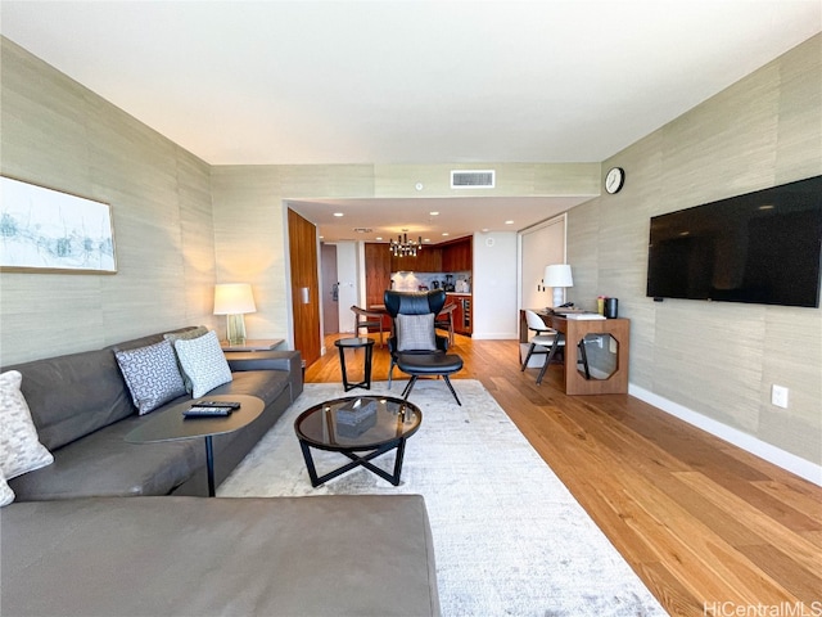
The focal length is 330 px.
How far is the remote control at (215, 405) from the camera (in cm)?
173.1
